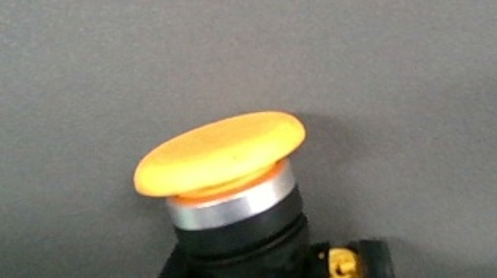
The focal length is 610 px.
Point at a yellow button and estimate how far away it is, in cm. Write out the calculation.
Location: (228, 154)
Edge pixels: (135, 183), (304, 133)
Apparent span = √((304 − 135)² + (183 − 133)²) = 176 px
Actual span ≈ 3.9 cm
Depth = focal length × actual span ÷ apparent span = 610 × 3.9 ÷ 176 = 13.5 cm
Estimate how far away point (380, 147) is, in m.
0.16
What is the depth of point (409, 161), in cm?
15.9
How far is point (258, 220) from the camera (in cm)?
13.3
